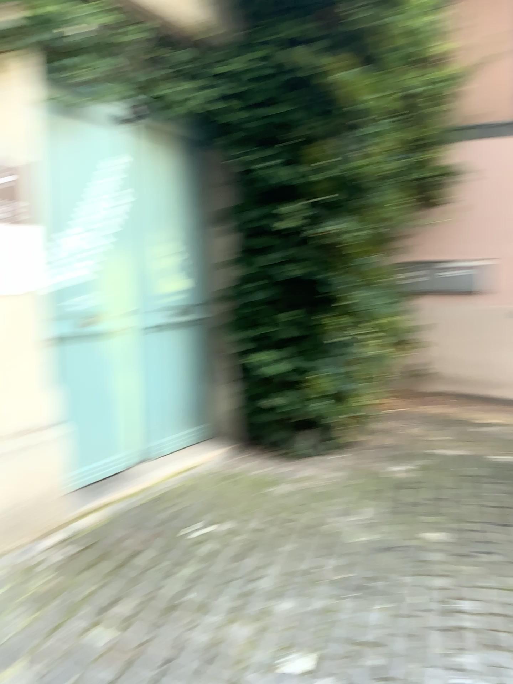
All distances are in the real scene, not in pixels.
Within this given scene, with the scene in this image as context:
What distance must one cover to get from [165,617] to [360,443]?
2.34m

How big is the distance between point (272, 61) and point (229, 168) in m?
0.68

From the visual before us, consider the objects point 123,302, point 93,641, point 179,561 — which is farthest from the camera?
point 123,302

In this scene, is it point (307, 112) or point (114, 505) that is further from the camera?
point (307, 112)

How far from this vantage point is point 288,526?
2.77 meters

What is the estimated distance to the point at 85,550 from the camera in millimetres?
2553

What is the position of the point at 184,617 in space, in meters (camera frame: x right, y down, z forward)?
(-0.25, 1.00, 2.01)

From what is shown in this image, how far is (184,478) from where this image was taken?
3324 millimetres

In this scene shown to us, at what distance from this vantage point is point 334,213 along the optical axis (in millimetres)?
3629

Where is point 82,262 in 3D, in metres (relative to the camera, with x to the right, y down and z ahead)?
(-0.99, -0.42, 3.27)

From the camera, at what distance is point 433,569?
7.89 feet

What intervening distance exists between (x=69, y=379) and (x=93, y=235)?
2.77ft

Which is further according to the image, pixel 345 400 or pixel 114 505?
pixel 345 400

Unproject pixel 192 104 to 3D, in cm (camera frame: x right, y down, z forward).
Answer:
(-36, -131, 322)

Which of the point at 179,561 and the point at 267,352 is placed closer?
the point at 179,561

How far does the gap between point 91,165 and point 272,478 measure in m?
2.10

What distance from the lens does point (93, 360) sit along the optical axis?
3.30 m

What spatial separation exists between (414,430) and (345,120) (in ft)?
7.80

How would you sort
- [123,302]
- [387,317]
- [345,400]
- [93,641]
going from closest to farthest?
[93,641] < [123,302] < [387,317] < [345,400]

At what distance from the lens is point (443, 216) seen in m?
3.60

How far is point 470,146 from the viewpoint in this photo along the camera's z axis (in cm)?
352

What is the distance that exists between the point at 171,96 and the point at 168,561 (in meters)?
2.47

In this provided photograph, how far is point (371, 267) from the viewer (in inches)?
144
